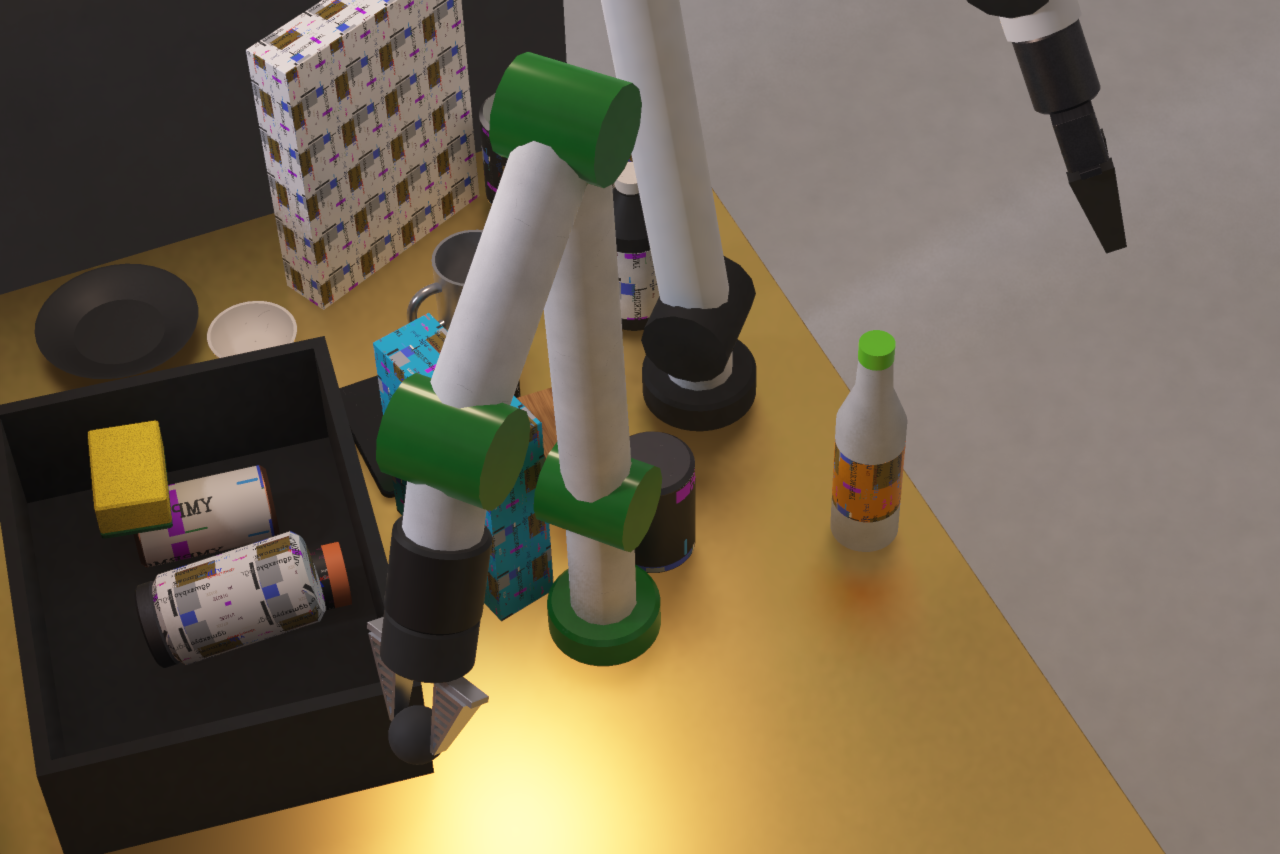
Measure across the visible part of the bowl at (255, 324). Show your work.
Physical size ≈ 8.2 cm
Edge pixels: (207, 335), (293, 317)
Size in pixels = √((293 - 207)² + (335 - 317)²) = 88 px
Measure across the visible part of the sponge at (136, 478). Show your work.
Physical size ≈ 6.2 cm
Edge pixels: (92, 484), (166, 475)
Size in pixels = √((166 - 92)² + (484 - 475)²) = 75 px
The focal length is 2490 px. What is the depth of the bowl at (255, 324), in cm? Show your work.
Distance = focal length × physical size / size in pixels = 2490 × 8.2 / 88 = 232.0 cm
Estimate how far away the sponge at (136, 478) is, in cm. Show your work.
Distance = focal length × physical size / size in pixels = 2490 × 6.2 / 75 = 205.8 cm
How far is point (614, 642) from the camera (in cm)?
207.5
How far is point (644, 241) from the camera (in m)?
2.284
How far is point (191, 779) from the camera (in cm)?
194.7
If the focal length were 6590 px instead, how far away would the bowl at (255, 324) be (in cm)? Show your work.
Distance = focal length × physical size / size in pixels = 6590 × 8.2 / 88 = 614.1 cm
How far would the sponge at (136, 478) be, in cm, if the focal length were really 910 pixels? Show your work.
Distance = focal length × physical size / size in pixels = 910 × 6.2 / 75 = 75.2 cm
